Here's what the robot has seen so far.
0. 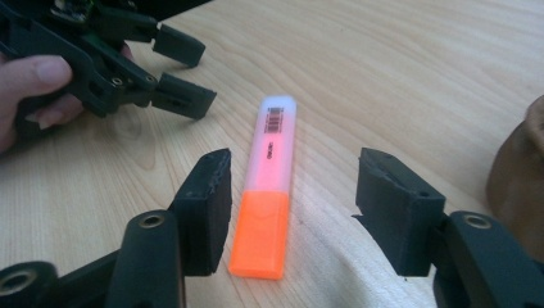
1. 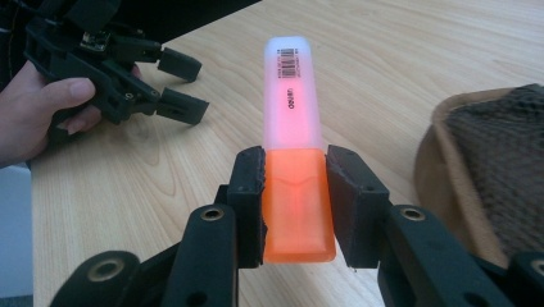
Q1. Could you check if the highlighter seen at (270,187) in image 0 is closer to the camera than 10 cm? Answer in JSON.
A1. {"estimate": false}

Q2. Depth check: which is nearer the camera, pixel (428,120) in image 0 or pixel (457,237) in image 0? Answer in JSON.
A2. {"estimate": "pixel (457,237) in image 0"}

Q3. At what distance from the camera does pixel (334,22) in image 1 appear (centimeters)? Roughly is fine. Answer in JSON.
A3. {"estimate_cm": 35}

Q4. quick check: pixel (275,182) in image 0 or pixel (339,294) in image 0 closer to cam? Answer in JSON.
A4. {"estimate": "pixel (339,294) in image 0"}

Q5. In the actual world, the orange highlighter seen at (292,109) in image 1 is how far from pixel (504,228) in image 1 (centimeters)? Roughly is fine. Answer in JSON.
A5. {"estimate_cm": 10}

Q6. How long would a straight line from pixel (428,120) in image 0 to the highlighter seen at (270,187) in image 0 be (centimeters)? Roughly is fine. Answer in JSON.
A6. {"estimate_cm": 11}

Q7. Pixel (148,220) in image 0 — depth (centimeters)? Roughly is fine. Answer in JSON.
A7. {"estimate_cm": 7}

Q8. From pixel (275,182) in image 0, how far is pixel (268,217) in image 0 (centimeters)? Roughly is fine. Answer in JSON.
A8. {"estimate_cm": 2}

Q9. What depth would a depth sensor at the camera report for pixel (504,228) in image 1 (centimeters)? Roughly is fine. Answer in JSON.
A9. {"estimate_cm": 11}

